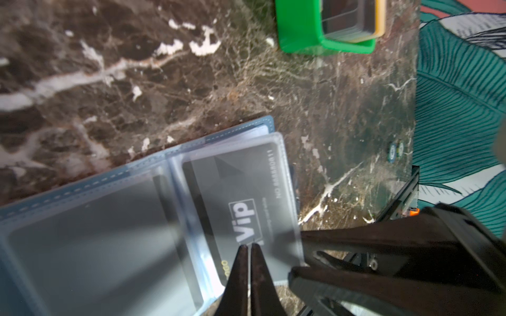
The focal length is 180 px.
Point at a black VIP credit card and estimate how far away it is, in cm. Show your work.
Position in the image: (238, 183)
Edge pixels: (201, 224), (288, 198)
Size in pixels = √((288 - 201)² + (224 - 198)²) = 91 px
True size ≈ 5.3 cm
Distance = focal length × true size / size in pixels = 180 × 5.3 / 91 = 10.5 cm
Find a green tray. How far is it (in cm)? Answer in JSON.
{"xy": [303, 38], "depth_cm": 12.3}
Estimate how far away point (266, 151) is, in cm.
9.1
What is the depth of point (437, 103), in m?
0.465
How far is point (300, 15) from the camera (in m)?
0.118
